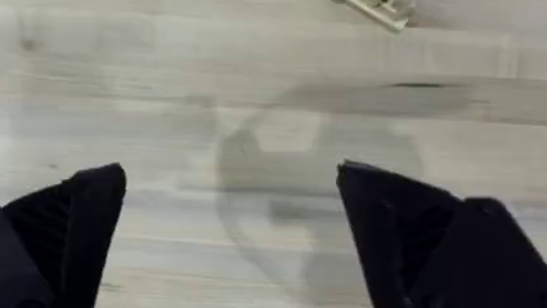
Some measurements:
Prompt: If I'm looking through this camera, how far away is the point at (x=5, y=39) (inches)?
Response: Around 18.5 in.

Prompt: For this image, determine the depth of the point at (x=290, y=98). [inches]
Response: The point at (x=290, y=98) sits about 19.2 in away.

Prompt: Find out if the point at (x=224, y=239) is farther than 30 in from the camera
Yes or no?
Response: No.

